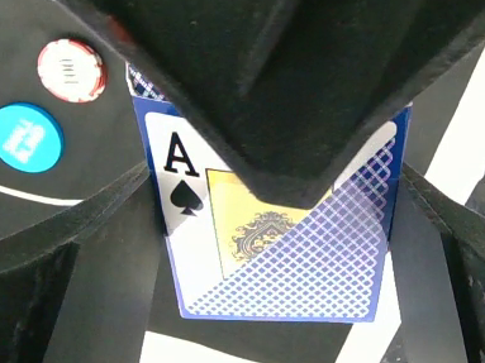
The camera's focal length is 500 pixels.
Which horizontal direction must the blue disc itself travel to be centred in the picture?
Right.
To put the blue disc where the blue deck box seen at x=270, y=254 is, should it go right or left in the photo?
Right.
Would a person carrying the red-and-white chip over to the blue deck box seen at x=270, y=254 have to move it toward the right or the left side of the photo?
Right.
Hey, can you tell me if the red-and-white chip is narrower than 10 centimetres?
Yes.
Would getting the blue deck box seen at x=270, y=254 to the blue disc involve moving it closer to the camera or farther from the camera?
Farther.
